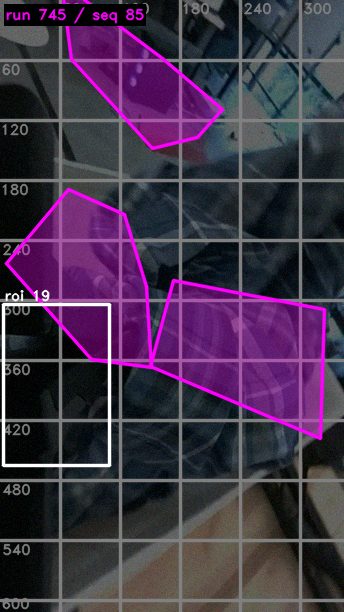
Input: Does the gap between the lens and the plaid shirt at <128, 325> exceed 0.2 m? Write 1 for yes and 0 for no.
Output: 0
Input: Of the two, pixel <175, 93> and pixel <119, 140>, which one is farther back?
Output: Pixel <175, 93>.
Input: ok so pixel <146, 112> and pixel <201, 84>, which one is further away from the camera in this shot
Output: Pixel <201, 84>.
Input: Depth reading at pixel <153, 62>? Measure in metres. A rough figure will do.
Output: 2.6 m.
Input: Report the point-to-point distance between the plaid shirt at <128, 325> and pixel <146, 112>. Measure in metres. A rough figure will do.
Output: 3.3 m.
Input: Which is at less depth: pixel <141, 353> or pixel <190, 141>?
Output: Pixel <141, 353>.
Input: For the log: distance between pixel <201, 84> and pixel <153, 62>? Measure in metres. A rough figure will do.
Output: 1.2 m.
